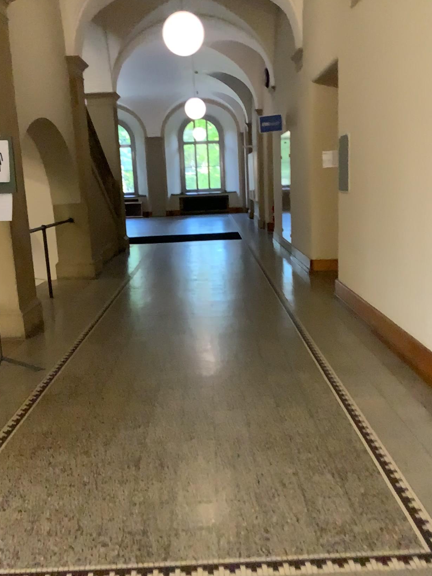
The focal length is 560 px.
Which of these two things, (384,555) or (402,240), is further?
(402,240)

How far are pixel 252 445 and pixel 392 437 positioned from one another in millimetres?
767

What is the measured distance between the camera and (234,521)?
2407mm

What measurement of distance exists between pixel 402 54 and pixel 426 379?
2348 mm

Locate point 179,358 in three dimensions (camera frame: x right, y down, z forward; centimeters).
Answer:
(-30, 58, 457)

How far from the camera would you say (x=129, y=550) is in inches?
88.4

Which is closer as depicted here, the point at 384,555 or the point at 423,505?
the point at 384,555

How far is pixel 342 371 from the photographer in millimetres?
4123

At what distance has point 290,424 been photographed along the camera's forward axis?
131 inches

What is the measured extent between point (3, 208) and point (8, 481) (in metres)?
2.21

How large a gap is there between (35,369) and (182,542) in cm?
252

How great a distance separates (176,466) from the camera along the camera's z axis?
9.51ft

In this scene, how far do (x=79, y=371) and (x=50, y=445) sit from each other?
119 centimetres

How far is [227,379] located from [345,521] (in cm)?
180

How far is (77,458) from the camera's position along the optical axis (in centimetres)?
301

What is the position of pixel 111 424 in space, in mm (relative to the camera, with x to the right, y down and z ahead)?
(-638, 830, 3420)

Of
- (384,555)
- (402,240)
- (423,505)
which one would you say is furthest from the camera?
(402,240)

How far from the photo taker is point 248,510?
2.48 m

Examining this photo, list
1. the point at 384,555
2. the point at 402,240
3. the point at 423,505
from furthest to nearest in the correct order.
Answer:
the point at 402,240 > the point at 423,505 > the point at 384,555

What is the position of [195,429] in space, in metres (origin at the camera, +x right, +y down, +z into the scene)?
(-0.12, 0.83, 3.31)

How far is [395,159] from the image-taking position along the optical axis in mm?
4338

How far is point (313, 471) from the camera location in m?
2.79
